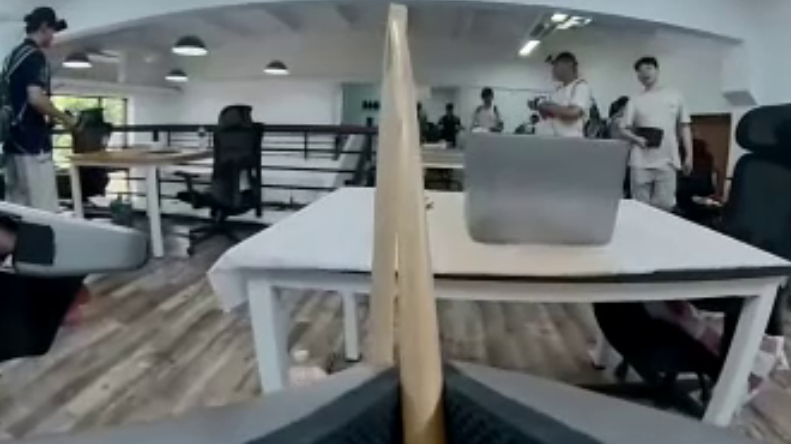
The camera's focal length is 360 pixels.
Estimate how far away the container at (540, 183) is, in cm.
84.1
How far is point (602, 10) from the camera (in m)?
3.15
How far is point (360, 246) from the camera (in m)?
0.79
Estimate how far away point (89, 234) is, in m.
0.15
